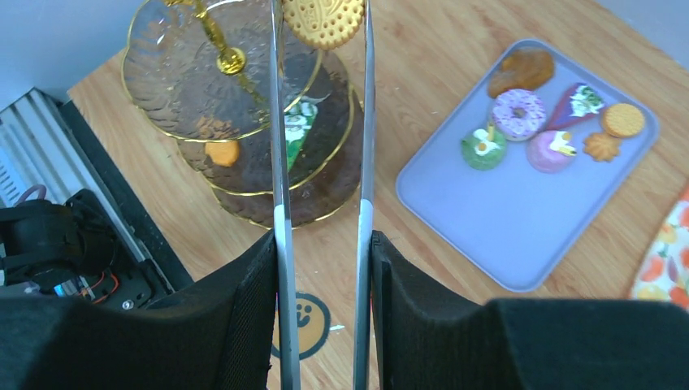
Between the surface at (x=318, y=62) and the surface at (x=546, y=51), the lens is nearest to the surface at (x=318, y=62).
Between the surface at (x=228, y=23) and the surface at (x=395, y=148), the lens is nearest to the surface at (x=228, y=23).
Between the surface at (x=471, y=223) and the surface at (x=80, y=119), the lens is nearest to the surface at (x=471, y=223).
In camera coordinates, the surface at (x=32, y=89) has a depth of 57.1 cm.
In the real scene, the surface at (x=471, y=223) and the surface at (x=228, y=23) are separated by 36.2 cm, point to point.
